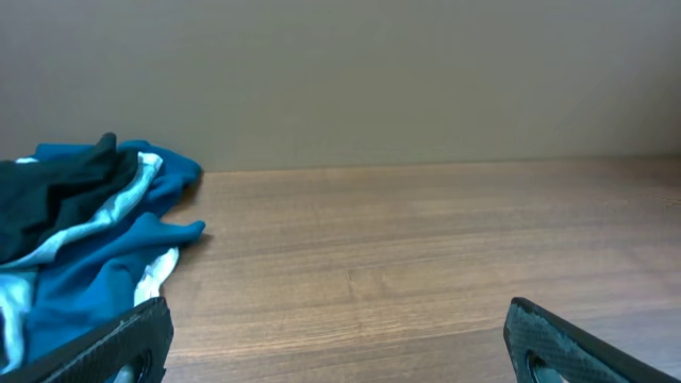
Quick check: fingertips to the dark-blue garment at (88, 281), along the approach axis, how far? 16.8cm
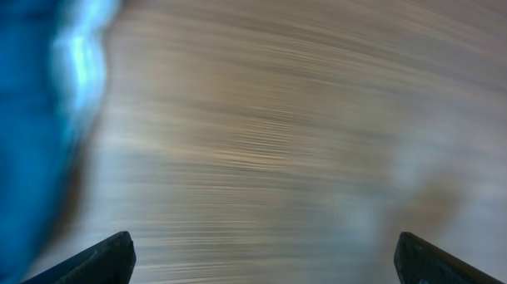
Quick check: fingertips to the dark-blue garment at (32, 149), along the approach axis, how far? 8.7cm
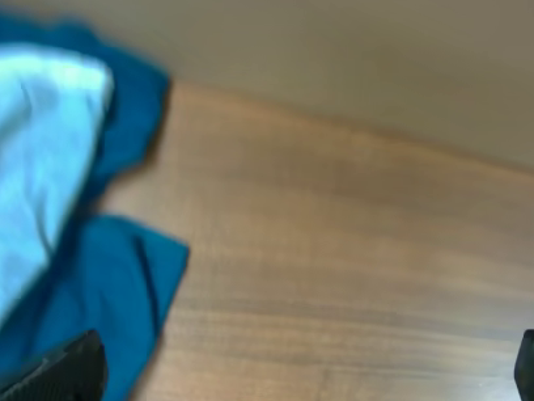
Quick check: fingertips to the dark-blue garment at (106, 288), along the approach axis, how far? 23.4cm
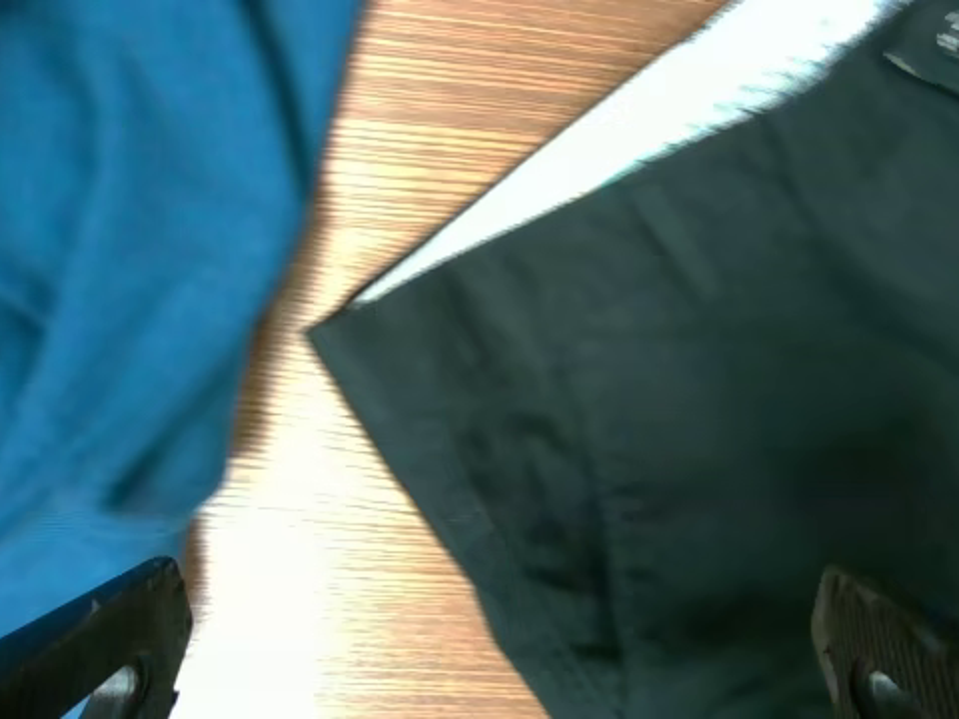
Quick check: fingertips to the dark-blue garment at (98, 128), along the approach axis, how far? 12.8cm
